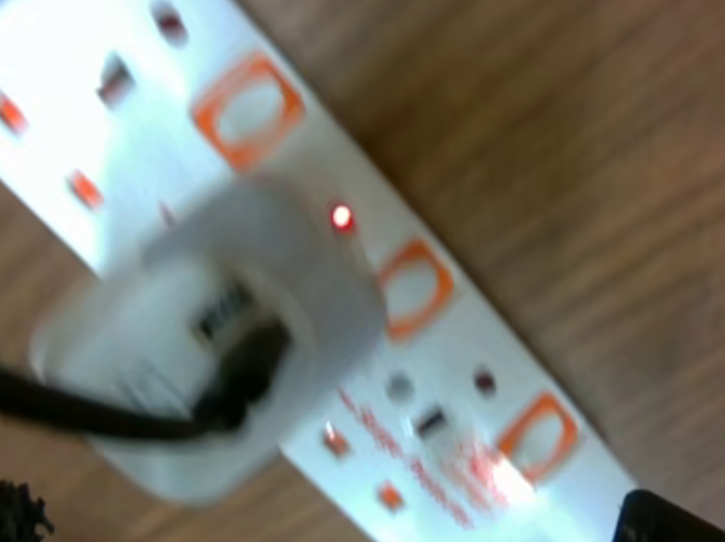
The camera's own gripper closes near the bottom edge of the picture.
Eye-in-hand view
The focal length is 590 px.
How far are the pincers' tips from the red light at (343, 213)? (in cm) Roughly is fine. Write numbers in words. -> Seven centimetres.
